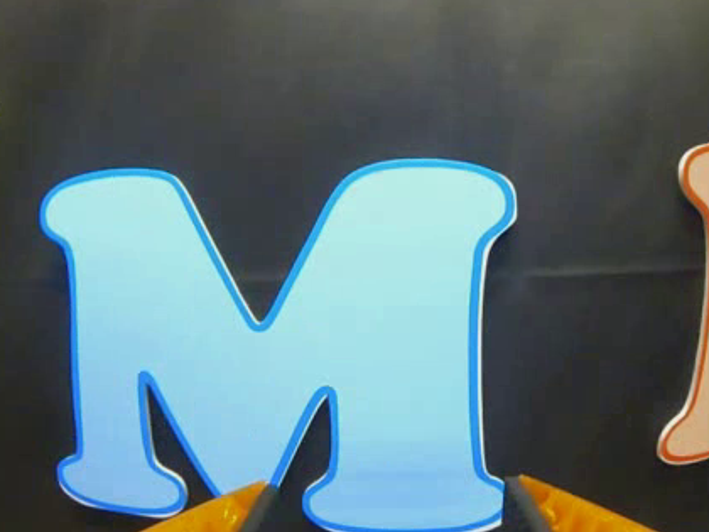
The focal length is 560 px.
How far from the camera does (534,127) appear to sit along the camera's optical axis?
0.341m

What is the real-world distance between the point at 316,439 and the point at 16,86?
396 mm

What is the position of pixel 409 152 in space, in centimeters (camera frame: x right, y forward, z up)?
(3.6, 34.4, 8.4)

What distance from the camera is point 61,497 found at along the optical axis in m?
0.356

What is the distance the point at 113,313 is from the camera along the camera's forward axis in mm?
343

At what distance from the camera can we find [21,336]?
358mm

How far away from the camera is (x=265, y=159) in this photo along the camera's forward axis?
34.9cm

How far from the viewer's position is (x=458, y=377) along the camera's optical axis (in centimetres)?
32.4

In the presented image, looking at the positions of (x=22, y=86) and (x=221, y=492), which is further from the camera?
(x=22, y=86)

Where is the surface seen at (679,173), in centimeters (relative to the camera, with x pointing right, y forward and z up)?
(23.3, 33.2, 7.5)

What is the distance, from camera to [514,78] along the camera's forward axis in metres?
0.343

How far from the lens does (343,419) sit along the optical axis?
32.4 cm

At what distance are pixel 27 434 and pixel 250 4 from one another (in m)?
0.421

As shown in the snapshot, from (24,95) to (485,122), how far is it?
36.8 centimetres

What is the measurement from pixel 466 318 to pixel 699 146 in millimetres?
232

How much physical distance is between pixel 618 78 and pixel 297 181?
0.815 feet

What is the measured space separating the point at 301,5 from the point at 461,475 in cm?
38.9

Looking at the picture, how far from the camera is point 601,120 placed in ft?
1.111

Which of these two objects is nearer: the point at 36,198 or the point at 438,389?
the point at 438,389

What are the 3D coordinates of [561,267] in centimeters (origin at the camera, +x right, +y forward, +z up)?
(13.7, 33.8, -0.2)
